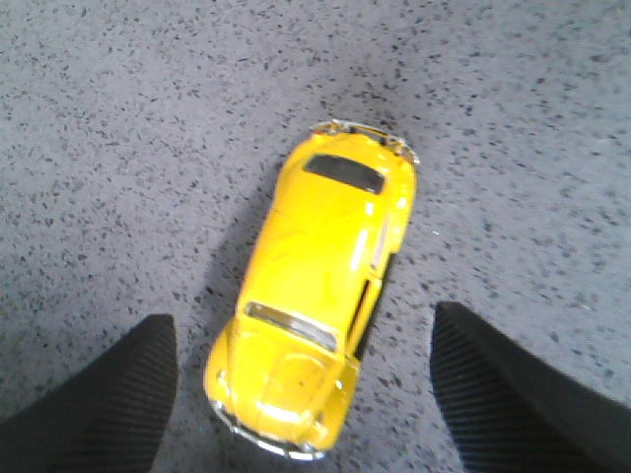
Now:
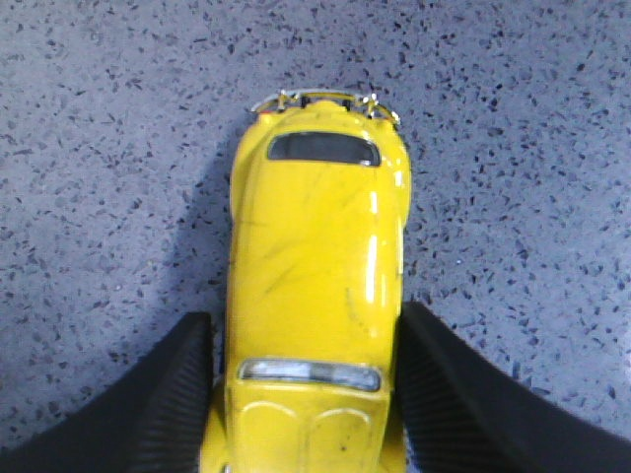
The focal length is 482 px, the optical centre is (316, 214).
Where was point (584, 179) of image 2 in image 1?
[539, 170]
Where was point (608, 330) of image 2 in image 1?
[554, 289]
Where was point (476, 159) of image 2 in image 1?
[453, 153]
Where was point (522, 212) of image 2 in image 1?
[487, 195]
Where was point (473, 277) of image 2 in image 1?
[448, 245]
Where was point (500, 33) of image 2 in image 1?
[476, 54]
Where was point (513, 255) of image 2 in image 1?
[480, 229]
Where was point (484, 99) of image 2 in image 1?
[461, 105]
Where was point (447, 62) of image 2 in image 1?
[433, 77]
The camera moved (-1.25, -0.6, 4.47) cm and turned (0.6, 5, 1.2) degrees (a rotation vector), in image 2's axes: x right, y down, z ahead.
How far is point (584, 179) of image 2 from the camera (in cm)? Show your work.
Same point in image 1: (539, 170)
Lens distortion: small
Without the rotation = (539, 170) rotated by (-0.6, -5, -1.2) degrees = (489, 172)
Disparity in x = 489 - 584 = -95 px
Pixels from centre = 489 - 316 = 173 px
Depth = (focal length × move right - pixels from centre × move ahead) / disparity = (482 × (-1.25) - 173 × 4.47) / (-95) = (-602.5 - 773.31) / (-95) = -1375.81 / (-95) = 14.5 cm
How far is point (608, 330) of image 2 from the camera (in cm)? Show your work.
Same point in image 1: (554, 289)
Lens distortion: small
Without the rotation = (554, 289) rotated by (-0.6, -5, -1.2) degrees = (506, 287)
Disparity in x = 506 - 608 = -102 px
Pixels from centre = 506 - 316 = 190 px
Depth = (focal length × move right - pixels from centre × move ahead) / disparity = (482 × (-1.25) - 190 × 4.47) / (-102) = (-602.5 - 849.3) / (-102) = -1451.8 / (-102) = 14.2 cm
